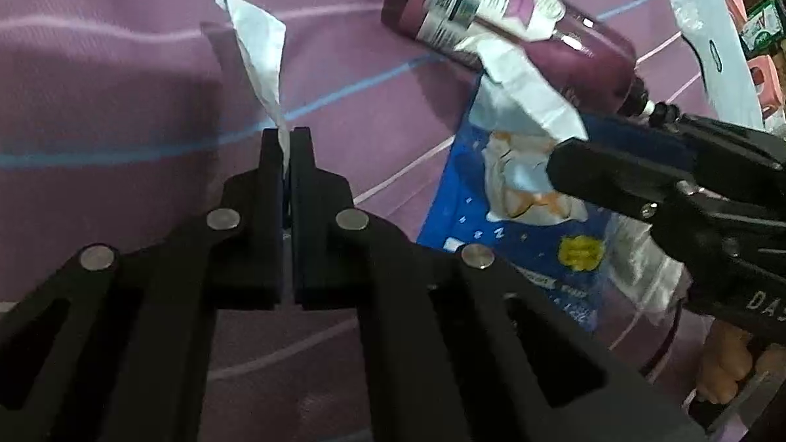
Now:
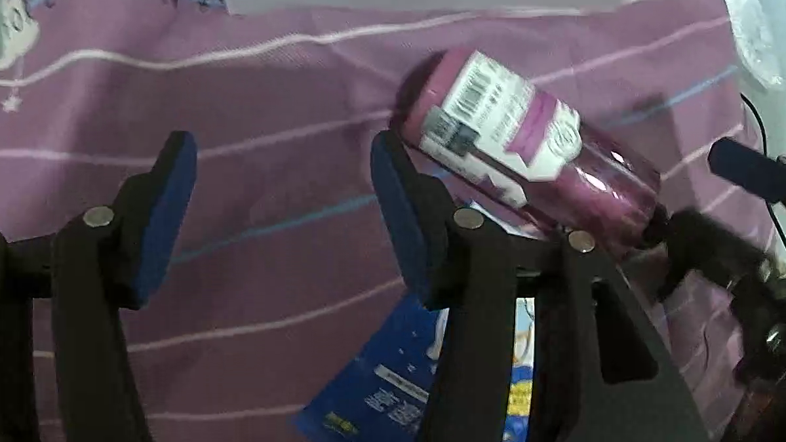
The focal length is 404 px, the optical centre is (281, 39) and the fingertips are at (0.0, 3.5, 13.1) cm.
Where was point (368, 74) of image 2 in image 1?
out of view
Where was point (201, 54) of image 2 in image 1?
out of view
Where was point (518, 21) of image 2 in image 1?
out of view
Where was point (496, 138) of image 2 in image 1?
[494, 6]
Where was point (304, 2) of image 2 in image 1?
out of view
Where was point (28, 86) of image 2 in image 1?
out of view
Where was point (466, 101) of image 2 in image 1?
out of view
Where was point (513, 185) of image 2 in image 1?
[512, 50]
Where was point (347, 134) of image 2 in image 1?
[349, 20]
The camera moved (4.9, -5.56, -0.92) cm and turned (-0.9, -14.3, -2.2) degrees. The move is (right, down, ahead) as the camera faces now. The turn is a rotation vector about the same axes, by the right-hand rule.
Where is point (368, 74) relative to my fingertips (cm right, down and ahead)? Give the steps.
Match in image 1: out of view, so can't triangulate
Depth ~ 20.0 cm
Right of the camera = (x - centre x) * depth / focal length = (368 - 281) * 20.0 / 404 = 4.3 cm
Down from the camera = (y - centre y) * depth / focal length = (74 - 39) * 20.0 / 404 = 1.7 cm
Offset = (right, down, depth) - fingertips = (4.3, 1.7, 20.0) - (0.0, 3.5, 13.1) = (4.3, -1.8, 6.9) cm
Would the fingertips close on that exact spot? no
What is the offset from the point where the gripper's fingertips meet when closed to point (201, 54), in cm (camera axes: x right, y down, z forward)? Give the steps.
Match in image 1: out of view, so can't triangulate
Depth ~ 19.5 cm
Right of the camera = (x - centre x) * depth / focal length = (201 - 281) * 19.5 / 404 = -3.9 cm
Down from the camera = (y - centre y) * depth / focal length = (54 - 39) * 19.5 / 404 = 0.7 cm
Offset = (right, down, depth) - fingertips = (-3.9, 0.7, 19.5) - (0.0, 3.5, 13.1) = (-3.9, -2.8, 6.4) cm
Would the fingertips close on that exact spot? no
